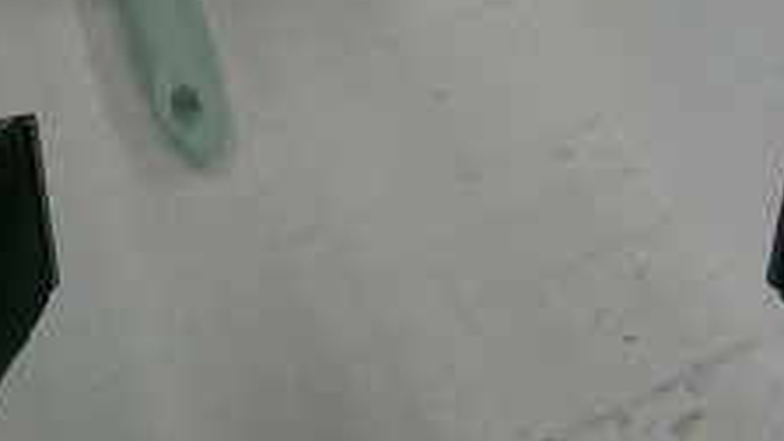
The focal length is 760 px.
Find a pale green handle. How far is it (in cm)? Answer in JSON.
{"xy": [166, 33], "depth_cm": 25.1}
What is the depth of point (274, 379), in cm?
20.6
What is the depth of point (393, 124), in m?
0.25
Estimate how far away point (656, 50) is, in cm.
26.5
